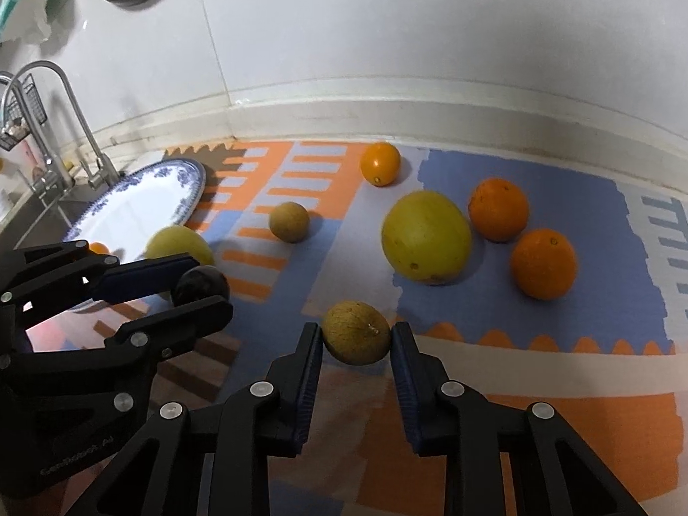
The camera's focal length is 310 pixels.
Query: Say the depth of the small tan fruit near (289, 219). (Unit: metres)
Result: 0.196 m, roughly.
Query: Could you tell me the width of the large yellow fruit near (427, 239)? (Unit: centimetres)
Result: I'd say 4.7 cm.
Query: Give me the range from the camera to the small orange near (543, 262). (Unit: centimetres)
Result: The depth is 13.7 cm.
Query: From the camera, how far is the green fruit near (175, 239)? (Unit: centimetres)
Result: Close to 16.4 cm.
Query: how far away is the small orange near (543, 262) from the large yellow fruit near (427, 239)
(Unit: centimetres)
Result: About 6.4 cm apart.
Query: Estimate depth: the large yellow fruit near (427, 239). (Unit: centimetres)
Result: It's roughly 14.4 cm from the lens.
